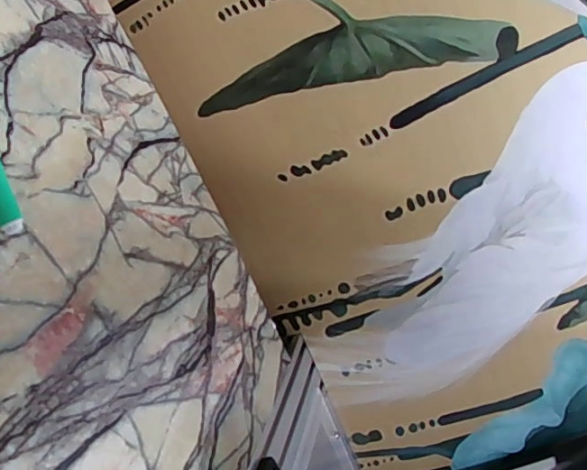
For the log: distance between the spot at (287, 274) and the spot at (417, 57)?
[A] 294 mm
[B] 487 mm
[A]
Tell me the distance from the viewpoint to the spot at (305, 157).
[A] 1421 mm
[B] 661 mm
[B]
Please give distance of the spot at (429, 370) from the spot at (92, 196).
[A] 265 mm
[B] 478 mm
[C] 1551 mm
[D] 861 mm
[B]
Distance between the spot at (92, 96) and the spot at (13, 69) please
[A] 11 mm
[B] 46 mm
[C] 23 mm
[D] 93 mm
[D]
